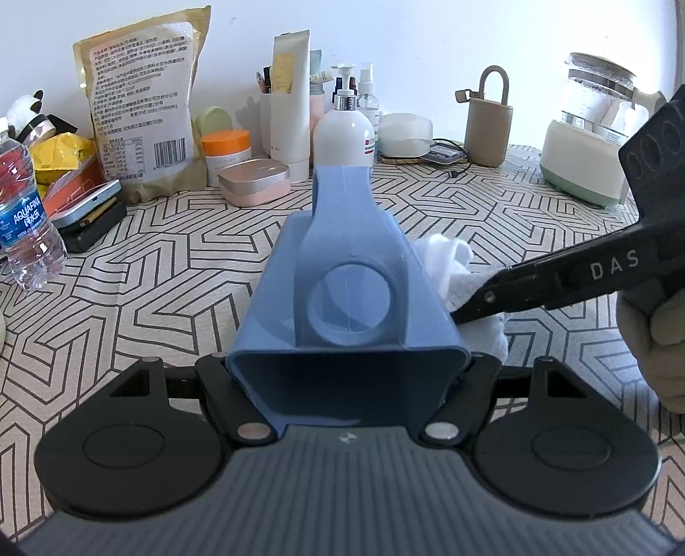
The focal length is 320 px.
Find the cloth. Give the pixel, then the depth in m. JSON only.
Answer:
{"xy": [449, 261], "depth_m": 0.146}

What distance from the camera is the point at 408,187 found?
37.0 centimetres

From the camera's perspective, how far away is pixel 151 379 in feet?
0.24

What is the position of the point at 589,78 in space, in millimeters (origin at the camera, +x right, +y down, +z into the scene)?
(357, -279, 303)

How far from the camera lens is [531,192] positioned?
1.292ft

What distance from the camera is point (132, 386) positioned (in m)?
0.07

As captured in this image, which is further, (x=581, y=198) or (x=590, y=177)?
(x=581, y=198)

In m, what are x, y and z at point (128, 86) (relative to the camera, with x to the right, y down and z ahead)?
(-0.245, -0.205, 0.253)

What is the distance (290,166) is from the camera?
0.35 metres

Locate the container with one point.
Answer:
(346, 300)

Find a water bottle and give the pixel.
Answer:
(23, 214)

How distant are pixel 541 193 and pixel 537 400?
16.95 inches

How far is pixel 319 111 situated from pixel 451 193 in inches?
7.36

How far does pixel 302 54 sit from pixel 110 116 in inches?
9.04

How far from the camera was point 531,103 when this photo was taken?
0.58 metres

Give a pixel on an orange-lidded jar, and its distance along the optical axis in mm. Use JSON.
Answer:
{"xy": [224, 154], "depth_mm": 337}

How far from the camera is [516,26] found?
46.6 centimetres

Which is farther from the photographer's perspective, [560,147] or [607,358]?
[560,147]

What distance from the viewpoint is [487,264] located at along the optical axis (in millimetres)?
244

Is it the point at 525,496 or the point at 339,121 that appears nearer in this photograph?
the point at 525,496

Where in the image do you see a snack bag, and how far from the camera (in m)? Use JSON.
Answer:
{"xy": [141, 111], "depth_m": 0.269}

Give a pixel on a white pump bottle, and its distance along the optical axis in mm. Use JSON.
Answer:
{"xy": [344, 137], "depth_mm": 341}

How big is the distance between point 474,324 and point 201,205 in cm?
29.2
